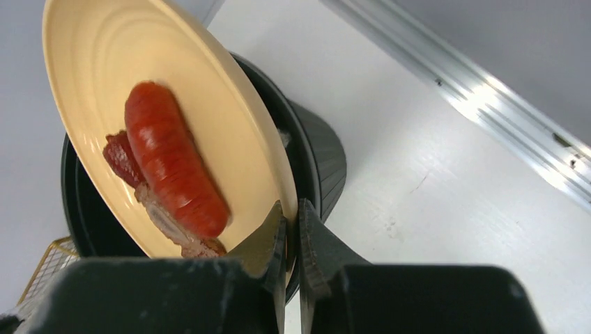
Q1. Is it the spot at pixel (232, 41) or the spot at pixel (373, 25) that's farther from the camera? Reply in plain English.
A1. My answer is the spot at pixel (232, 41).

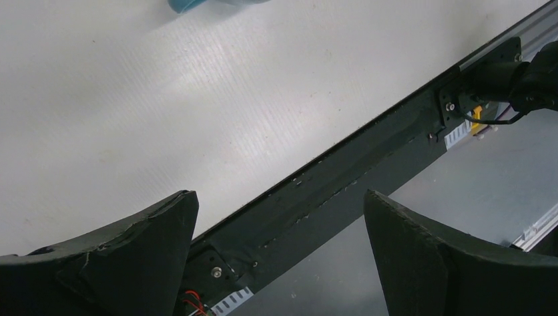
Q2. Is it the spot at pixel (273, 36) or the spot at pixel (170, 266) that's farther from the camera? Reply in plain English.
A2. My answer is the spot at pixel (273, 36).

